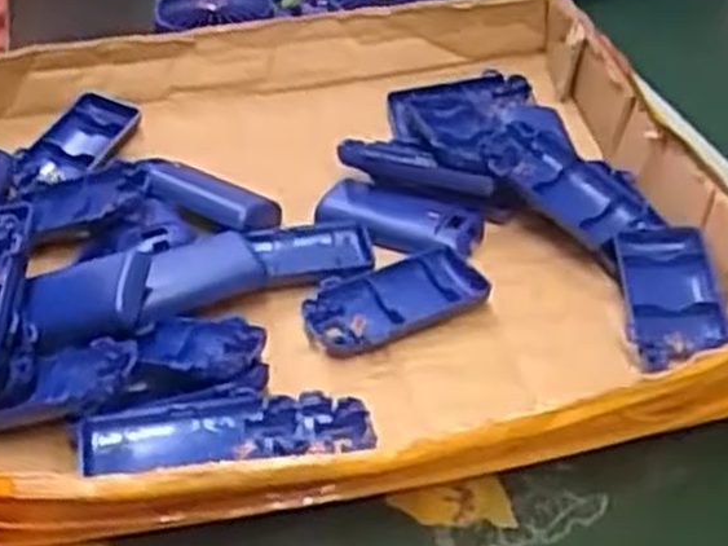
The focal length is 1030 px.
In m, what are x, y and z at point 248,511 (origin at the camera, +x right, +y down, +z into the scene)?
(-0.049, 0.101, 0.436)

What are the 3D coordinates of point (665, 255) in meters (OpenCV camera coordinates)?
(0.155, -0.009, 0.536)

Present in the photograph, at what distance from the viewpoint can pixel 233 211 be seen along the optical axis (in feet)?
1.876

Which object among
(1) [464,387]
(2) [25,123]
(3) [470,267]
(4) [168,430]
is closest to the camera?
(4) [168,430]

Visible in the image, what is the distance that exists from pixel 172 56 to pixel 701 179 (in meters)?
0.337

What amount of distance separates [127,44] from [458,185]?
0.238 m

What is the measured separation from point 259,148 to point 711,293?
0.320 m

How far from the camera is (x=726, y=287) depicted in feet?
1.658

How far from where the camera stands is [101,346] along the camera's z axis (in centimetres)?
46.8

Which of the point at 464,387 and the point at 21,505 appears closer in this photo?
the point at 21,505

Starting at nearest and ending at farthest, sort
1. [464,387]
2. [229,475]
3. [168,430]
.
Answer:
[229,475]
[168,430]
[464,387]

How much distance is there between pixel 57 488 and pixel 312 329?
0.167 metres

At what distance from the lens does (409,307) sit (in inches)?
20.92

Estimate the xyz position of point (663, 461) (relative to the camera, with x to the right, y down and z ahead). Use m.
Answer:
(0.134, 0.084, 0.467)

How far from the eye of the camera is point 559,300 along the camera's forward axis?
0.538m

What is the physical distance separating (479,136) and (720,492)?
0.251 metres

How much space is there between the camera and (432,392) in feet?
1.629

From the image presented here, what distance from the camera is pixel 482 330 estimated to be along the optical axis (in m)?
0.526

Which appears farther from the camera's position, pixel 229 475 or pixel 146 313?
pixel 146 313

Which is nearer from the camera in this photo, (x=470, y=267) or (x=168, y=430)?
(x=168, y=430)

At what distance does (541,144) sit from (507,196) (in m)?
0.038

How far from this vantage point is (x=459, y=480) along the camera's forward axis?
45.2 centimetres

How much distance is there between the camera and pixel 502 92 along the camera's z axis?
66.9 cm
